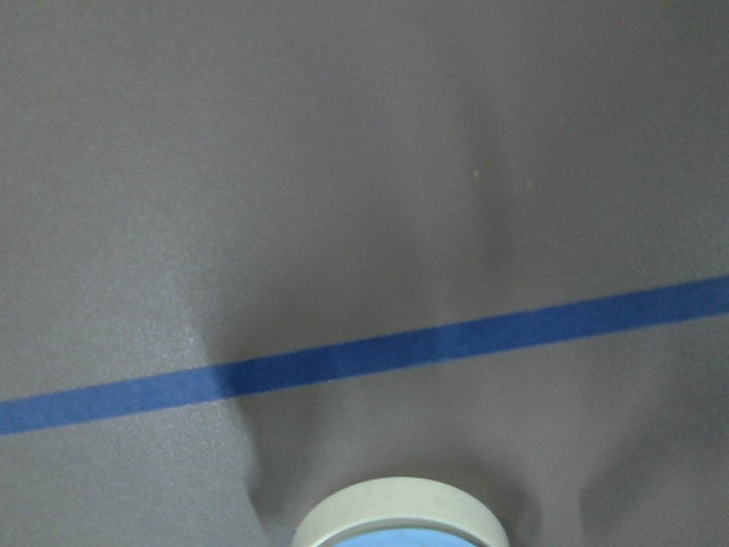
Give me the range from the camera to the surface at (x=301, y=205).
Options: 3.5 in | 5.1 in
5.1 in
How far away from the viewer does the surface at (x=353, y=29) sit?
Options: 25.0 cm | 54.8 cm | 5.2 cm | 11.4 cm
11.4 cm
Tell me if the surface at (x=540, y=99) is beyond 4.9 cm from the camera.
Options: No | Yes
Yes
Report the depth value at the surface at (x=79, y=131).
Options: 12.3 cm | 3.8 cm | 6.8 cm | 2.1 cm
12.3 cm
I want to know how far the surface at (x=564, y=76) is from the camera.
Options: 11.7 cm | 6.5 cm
11.7 cm
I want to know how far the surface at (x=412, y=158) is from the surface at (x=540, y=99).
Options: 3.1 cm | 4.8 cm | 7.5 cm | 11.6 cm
3.1 cm
